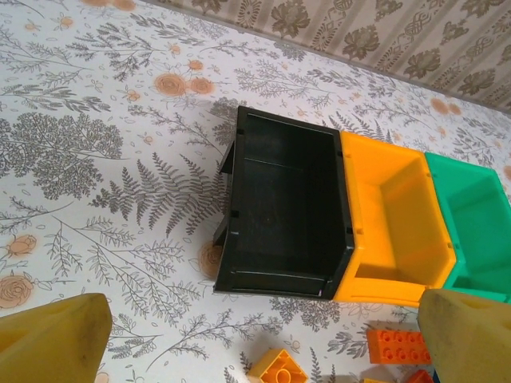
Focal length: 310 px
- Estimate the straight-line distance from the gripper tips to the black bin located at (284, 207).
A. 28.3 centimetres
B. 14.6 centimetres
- A
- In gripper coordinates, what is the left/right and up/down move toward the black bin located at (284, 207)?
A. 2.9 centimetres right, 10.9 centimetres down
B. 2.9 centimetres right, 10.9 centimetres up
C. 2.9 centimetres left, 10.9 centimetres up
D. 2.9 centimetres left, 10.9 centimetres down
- A
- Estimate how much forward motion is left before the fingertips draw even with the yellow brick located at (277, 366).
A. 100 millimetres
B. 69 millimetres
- A
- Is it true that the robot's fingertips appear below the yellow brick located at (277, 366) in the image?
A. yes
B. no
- B
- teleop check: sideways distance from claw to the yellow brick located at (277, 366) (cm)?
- 1.4 centimetres right
